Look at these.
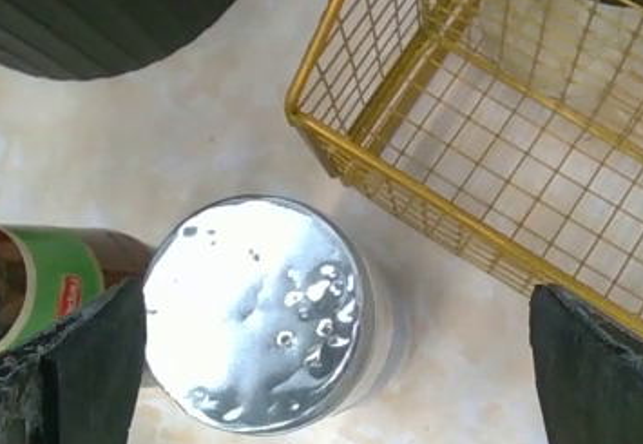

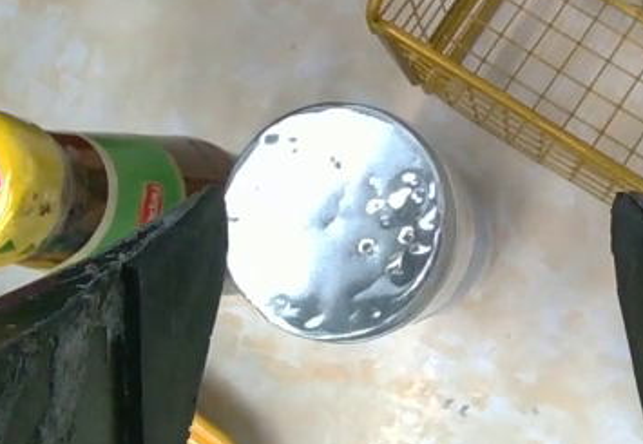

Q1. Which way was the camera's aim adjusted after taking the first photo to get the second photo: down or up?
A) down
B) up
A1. A

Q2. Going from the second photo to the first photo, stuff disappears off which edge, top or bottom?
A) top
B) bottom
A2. B

